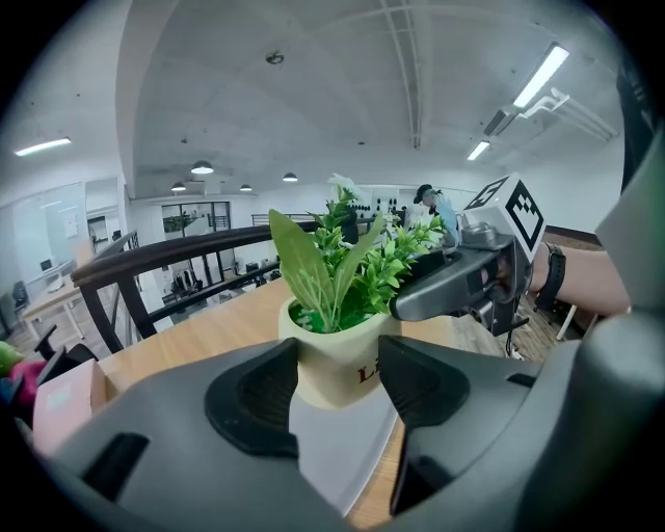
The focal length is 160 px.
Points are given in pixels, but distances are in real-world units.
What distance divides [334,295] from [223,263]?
8862mm

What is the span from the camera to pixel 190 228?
5042mm

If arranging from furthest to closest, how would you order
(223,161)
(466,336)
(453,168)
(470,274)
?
(223,161), (453,168), (466,336), (470,274)

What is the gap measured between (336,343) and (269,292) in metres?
0.629

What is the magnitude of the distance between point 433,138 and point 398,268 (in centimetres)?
552.4

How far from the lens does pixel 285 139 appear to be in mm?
4007

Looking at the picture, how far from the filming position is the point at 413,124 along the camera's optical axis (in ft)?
9.160

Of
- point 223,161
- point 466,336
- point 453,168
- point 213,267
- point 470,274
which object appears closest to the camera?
point 470,274

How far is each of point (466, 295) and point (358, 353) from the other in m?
0.090

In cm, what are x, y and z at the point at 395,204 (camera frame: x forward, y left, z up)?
(651.7, -269.3, 260.8)

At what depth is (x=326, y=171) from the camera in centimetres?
546.0

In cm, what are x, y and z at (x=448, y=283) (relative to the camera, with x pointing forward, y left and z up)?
(10.0, -8.3, -1.5)

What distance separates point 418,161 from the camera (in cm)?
433.2

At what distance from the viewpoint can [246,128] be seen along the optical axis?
2.998 meters

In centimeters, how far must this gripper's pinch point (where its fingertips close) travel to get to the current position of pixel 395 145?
618.6

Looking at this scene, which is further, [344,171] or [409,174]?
[344,171]

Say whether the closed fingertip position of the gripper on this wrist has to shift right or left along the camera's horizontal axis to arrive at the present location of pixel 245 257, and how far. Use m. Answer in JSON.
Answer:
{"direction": "left", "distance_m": 4.593}

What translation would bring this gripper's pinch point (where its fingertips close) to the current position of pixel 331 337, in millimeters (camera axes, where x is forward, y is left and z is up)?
(-19, 10, 7)

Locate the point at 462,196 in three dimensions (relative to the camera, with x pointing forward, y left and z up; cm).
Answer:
(406.9, -417.5, 214.6)

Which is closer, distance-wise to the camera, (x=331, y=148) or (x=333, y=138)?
(x=333, y=138)

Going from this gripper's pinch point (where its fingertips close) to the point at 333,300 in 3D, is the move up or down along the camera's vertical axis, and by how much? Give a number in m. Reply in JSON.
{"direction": "up", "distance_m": 0.028}

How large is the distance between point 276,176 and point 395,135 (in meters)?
4.781

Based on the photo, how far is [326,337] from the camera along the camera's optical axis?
9.1cm

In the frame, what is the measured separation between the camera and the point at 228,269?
23.167ft

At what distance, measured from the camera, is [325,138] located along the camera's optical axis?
4.198 metres

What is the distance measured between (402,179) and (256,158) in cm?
541.8

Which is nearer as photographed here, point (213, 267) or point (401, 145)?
point (401, 145)
